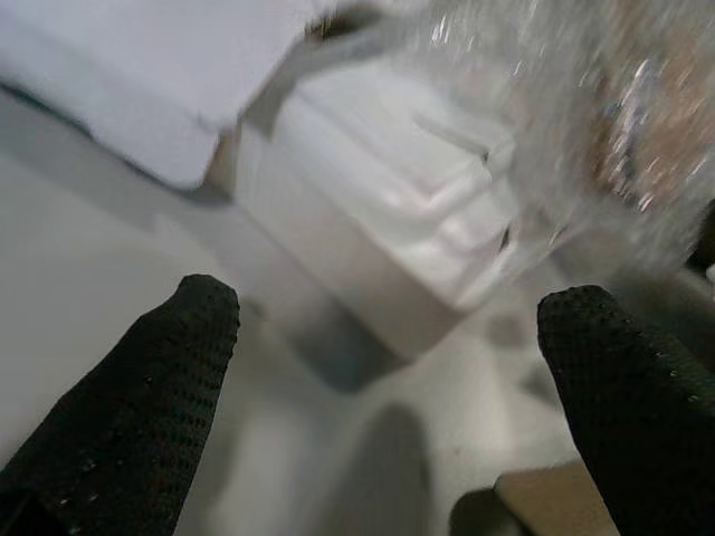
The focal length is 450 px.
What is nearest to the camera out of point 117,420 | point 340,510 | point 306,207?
point 117,420

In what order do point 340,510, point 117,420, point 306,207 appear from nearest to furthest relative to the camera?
point 117,420
point 340,510
point 306,207

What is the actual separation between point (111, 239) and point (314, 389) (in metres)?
0.07

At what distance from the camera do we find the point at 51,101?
0.439 feet

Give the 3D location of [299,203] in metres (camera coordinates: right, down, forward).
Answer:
(-0.017, -0.017, 0.138)

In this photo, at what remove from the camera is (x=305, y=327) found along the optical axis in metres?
0.12

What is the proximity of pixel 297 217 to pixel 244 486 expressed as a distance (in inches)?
2.96

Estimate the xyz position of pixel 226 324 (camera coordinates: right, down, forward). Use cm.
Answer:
(-2.5, 1.2, 8.8)

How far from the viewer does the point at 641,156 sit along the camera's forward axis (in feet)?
0.48

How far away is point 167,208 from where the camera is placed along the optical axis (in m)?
0.13

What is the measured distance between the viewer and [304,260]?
13.9 centimetres

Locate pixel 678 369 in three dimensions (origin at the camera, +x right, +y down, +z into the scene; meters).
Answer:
(0.046, 0.015, 0.063)

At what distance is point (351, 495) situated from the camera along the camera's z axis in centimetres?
10.1

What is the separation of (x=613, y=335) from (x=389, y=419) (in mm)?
60

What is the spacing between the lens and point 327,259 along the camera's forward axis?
0.14 metres

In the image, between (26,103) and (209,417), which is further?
(26,103)

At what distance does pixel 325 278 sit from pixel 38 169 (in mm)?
83

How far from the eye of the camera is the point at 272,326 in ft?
0.40

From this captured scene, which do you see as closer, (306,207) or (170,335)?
(170,335)

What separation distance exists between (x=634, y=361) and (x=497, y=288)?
72 millimetres

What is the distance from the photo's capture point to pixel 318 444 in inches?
4.17

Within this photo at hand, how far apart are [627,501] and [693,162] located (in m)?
0.12

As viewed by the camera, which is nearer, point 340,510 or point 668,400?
point 668,400
